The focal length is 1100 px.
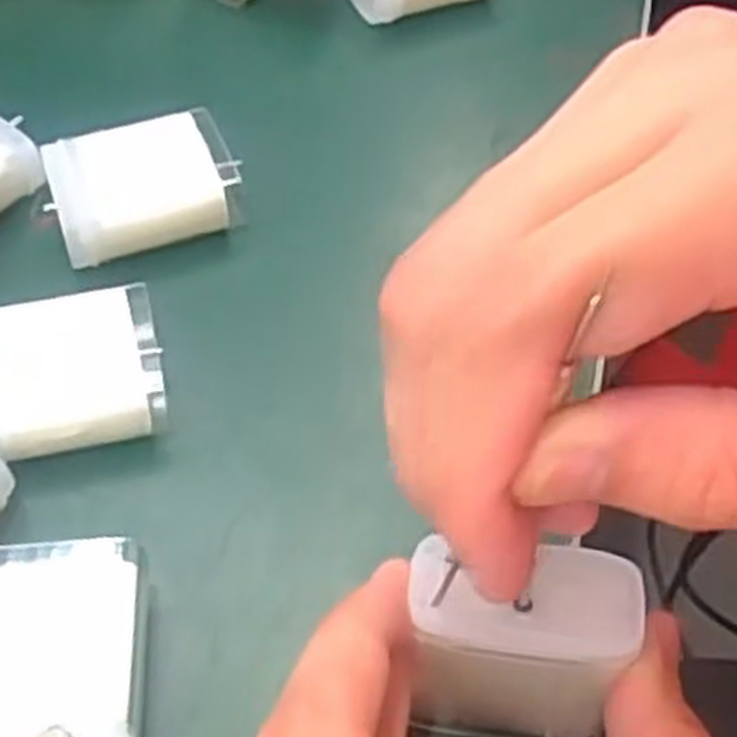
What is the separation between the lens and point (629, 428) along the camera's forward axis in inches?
6.04

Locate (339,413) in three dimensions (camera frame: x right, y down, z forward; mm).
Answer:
(-8, 11, 283)

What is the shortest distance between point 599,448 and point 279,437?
0.135 m

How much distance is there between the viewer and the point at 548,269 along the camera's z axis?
5.63 inches

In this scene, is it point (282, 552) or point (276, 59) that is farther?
point (276, 59)

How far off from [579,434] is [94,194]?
195mm

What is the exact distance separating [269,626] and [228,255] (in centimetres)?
11.7

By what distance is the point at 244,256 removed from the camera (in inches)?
12.48

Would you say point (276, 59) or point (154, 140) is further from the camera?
point (276, 59)

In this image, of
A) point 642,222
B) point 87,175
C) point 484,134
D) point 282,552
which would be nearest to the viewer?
point 642,222

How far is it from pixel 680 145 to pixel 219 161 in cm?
19.5

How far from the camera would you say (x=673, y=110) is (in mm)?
153

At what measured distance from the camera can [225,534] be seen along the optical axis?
26.0cm

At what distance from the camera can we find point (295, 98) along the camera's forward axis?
1.169ft

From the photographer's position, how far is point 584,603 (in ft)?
0.640

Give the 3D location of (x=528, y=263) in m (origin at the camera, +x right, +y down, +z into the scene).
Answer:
(0.021, -0.014, 0.146)

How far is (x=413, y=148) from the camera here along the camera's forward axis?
0.347 m

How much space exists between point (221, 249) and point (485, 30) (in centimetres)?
13.7

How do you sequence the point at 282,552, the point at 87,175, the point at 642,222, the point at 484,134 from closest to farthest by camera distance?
the point at 642,222
the point at 282,552
the point at 87,175
the point at 484,134

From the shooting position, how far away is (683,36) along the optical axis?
158mm

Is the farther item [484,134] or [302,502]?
[484,134]

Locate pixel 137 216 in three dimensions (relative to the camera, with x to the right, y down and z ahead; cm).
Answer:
(-6.4, -4.2, 30.4)

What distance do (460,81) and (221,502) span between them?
17.8cm
